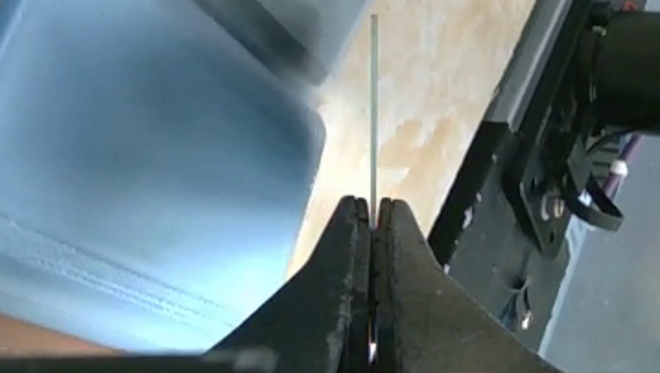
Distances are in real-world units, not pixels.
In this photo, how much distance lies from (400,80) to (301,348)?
19.2 cm

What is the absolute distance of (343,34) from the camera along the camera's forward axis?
0.709 feet

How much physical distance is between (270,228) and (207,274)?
21 millimetres

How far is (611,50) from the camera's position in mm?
369

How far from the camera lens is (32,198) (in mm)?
141

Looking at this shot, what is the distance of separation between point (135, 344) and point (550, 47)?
255 mm

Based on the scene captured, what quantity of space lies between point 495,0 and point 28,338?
22.9 cm

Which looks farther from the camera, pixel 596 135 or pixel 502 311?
pixel 596 135

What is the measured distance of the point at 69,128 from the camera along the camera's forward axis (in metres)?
0.145

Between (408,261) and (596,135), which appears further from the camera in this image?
(596,135)

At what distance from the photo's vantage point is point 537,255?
37.6 centimetres

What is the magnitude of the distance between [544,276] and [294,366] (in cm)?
33.3

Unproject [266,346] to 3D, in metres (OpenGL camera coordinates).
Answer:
(-0.006, -0.016, -0.083)

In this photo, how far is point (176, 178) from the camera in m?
0.168

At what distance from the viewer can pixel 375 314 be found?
0.306 ft

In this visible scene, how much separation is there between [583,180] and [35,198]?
0.288 meters

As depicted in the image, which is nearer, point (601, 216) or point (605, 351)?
point (601, 216)

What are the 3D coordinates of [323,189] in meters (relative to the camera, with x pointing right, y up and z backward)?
(-0.002, 0.000, -0.237)

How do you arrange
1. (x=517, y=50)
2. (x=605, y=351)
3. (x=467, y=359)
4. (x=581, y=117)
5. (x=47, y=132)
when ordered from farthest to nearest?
(x=605, y=351) > (x=581, y=117) > (x=517, y=50) > (x=47, y=132) > (x=467, y=359)

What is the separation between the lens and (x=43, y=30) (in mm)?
138

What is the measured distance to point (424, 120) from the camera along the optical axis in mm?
282

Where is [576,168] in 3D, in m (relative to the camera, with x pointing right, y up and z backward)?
(0.115, 0.008, -0.367)

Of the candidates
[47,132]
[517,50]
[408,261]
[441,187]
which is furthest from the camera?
[517,50]
